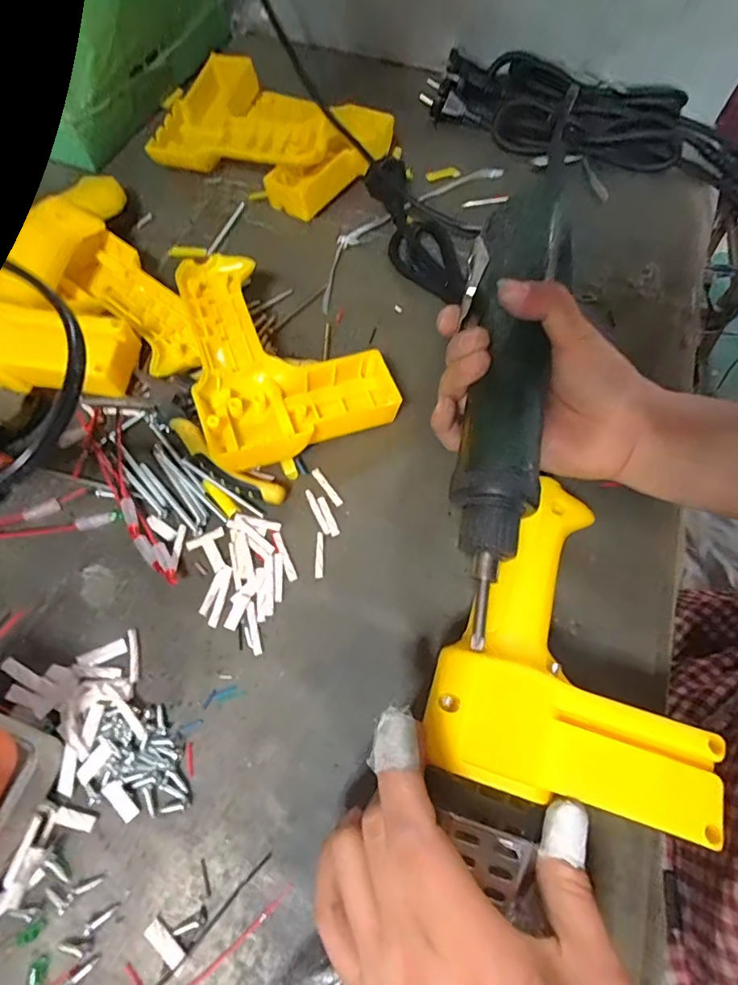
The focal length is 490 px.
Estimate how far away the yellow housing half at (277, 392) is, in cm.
31.9
